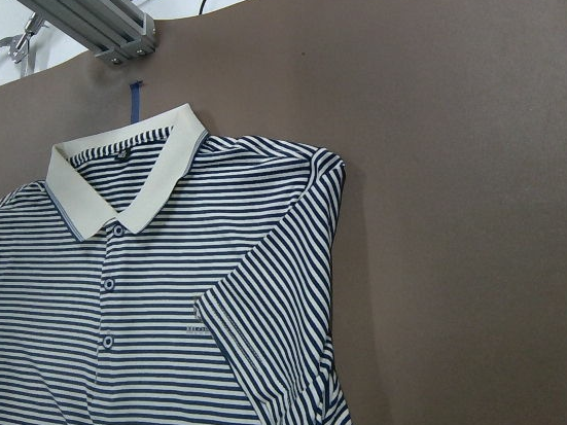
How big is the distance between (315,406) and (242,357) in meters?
0.08

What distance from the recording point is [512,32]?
345 mm

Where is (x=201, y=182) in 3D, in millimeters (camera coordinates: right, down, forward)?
(-74, -27, 430)

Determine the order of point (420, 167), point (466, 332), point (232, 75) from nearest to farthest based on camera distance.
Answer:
point (466, 332)
point (420, 167)
point (232, 75)

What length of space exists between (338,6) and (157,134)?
0.20 meters

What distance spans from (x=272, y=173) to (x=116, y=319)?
18.9 cm

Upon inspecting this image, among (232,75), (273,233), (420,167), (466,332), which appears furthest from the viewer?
(232,75)

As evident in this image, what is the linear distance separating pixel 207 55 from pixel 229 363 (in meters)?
0.29

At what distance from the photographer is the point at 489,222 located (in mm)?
322

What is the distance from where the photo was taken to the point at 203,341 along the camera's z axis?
1.291ft

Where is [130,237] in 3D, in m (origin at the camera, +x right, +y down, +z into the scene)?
(-0.141, 0.023, 0.445)

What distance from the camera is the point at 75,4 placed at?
1.374 ft

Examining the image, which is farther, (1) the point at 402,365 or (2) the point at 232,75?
(2) the point at 232,75

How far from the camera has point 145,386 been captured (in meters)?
0.41

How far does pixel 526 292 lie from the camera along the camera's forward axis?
303mm

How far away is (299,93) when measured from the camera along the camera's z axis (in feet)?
1.35

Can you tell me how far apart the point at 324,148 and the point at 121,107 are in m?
0.24

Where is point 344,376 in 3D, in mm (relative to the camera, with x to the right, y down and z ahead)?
(43, 116, 340)

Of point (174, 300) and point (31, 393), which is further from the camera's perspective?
point (31, 393)

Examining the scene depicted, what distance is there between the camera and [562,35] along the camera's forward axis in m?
0.33

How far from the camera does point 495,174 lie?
1.075 feet

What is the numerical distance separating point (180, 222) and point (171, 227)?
0.01 metres

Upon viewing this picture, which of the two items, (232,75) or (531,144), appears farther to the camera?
(232,75)
